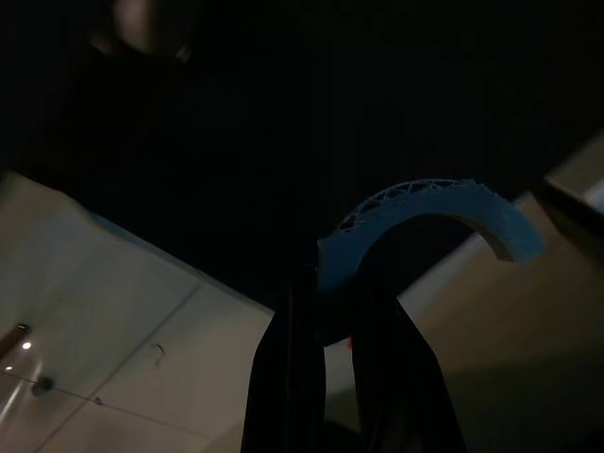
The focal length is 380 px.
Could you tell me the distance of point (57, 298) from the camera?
0.812 metres

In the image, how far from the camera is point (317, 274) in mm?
95

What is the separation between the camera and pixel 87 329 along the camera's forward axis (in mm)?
835

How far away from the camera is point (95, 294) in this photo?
2.644 ft

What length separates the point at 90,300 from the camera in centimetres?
81.2

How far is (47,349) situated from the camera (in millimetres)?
843

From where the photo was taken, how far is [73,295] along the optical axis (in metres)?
0.809

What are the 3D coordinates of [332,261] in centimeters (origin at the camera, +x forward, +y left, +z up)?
(9.7, -0.8, -1.0)

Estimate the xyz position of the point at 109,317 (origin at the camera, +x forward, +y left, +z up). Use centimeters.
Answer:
(82.5, 41.9, -20.7)

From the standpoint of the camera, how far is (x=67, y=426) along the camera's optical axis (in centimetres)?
88.4

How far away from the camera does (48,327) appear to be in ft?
2.730

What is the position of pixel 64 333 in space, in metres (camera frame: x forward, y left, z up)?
(0.837, 0.523, -0.245)
